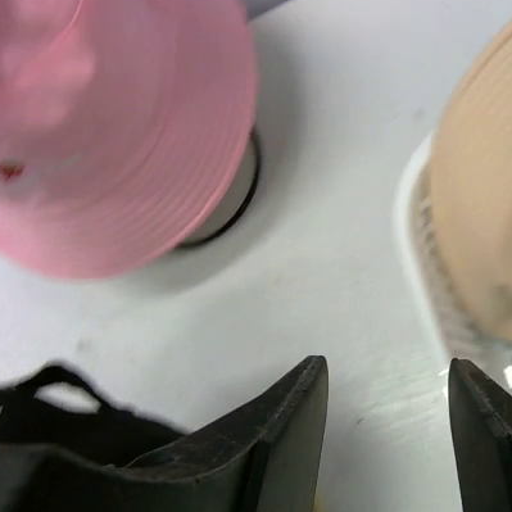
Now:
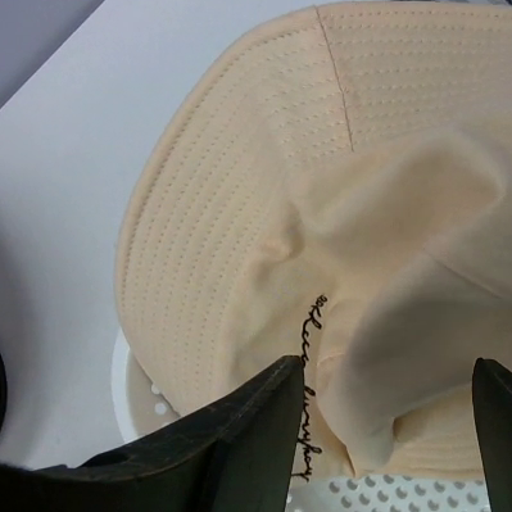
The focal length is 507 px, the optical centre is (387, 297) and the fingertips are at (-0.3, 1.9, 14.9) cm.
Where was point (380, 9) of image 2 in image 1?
out of view
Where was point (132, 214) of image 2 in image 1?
[504, 36]
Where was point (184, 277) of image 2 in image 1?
out of view
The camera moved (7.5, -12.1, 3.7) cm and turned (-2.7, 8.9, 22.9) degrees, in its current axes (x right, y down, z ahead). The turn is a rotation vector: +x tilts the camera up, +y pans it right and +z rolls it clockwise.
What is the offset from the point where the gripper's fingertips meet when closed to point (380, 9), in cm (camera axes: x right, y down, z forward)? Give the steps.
In image 1: out of view, so can't triangulate
Depth by eye ≈ 19.0 cm
Right of the camera = (x − centre x) × depth ÷ focal length = (380 − 387) × 19.0 ÷ 507 = -0.3 cm
Down from the camera = (y − centre y) × depth ÷ focal length = (9 − 297) × 19.0 ÷ 507 = -10.8 cm
Offset = (right, down, depth) − fingertips = (-0.3, -10.8, 19.0) − (-0.3, 1.9, 14.9) = (0.0, -12.7, 4.1) cm
Between the fingers? no
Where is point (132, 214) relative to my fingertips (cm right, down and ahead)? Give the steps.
In image 1: (504, 36)
Lens distortion: small
With the camera's turn undone = (504, 36) rotated by (2.7, -8.9, -22.9) degrees = (311, -2)
Parallax in y = -2 − 214 = -216 px
Pixels from centre = -2 − 297 = -299 px
Depth = (focal length × move down − pixels from centre × move ahead) ÷ parallax = (507 × (-12.1) − (-299) × 3.7) ÷ (-216) = (-6134.7 − (-1106.3)) ÷ (-216) = -5028.4 ÷ (-216) = 23.3 cm
Right of the camera = (x − centre x) × depth ÷ focal length = (132 − 387) × 23.3 ÷ 507 = -11.7 cm
Down from the camera = (y − centre y) × depth ÷ focal length = (214 − 297) × 23.3 ÷ 507 = -3.8 cm
Offset = (right, down, depth) − fingertips = (-11.7, -3.8, 23.3) − (-0.3, 1.9, 14.9) = (-11.4, -5.7, 8.4) cm
Between the fingers? no
